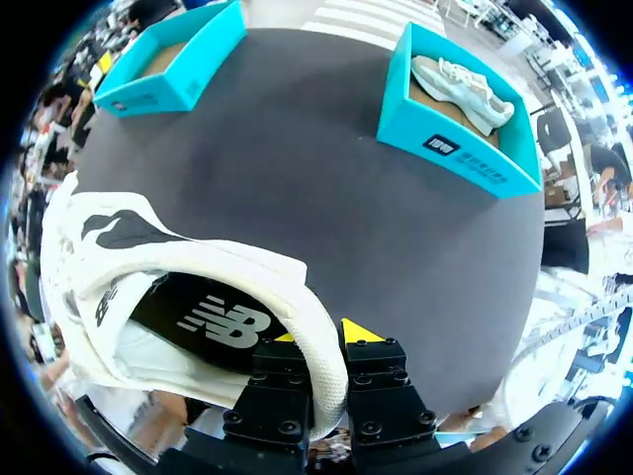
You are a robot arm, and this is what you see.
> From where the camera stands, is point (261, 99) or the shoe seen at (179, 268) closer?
The shoe seen at (179, 268), it seems.
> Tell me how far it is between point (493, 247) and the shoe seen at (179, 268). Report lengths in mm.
I get 564 millimetres.
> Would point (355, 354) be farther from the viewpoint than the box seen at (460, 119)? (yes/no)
no
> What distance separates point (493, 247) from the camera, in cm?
It's 39.6 centimetres away.
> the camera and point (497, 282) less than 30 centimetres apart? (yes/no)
no
